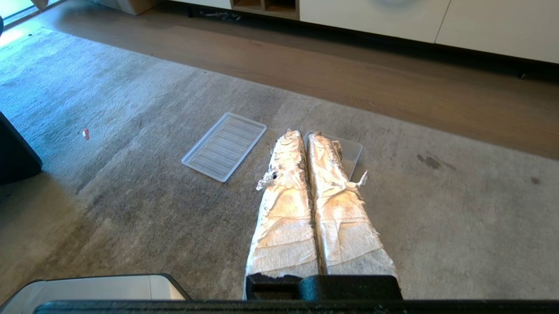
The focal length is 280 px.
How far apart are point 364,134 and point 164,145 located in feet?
2.361

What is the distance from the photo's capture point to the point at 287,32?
1491 millimetres

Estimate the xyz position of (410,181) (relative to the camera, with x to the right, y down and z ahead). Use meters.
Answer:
(0.402, 0.066, 0.859)

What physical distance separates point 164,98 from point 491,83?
135.4 cm

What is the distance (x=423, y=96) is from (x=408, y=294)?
30.09 inches

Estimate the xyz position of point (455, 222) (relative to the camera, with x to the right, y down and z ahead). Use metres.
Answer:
(0.487, 0.173, 0.771)

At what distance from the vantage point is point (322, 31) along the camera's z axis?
146.1cm

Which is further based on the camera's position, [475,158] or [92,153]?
[92,153]

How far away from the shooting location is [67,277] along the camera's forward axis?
29.06 inches

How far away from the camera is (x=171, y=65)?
4.447ft

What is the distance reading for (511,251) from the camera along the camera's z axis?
2.359ft

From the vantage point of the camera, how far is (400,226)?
2.527 ft

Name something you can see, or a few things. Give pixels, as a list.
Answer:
- clear box [353, 153]

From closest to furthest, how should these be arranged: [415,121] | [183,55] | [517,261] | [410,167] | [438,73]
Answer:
[517,261] < [410,167] < [415,121] < [438,73] < [183,55]

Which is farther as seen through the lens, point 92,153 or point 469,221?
point 92,153

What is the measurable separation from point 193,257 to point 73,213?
0.433 metres

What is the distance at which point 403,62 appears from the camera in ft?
4.117

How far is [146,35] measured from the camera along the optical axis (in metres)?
1.572
